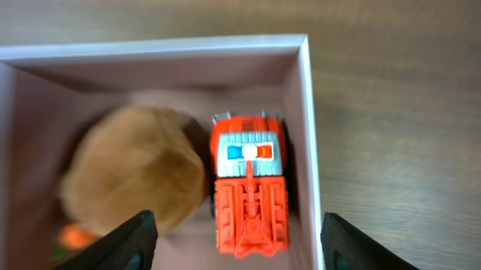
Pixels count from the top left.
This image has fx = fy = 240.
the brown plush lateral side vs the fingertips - left
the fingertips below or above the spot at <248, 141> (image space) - below
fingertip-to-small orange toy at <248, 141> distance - 2.7in
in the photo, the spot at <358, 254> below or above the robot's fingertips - below
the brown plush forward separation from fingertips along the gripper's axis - 1.7in
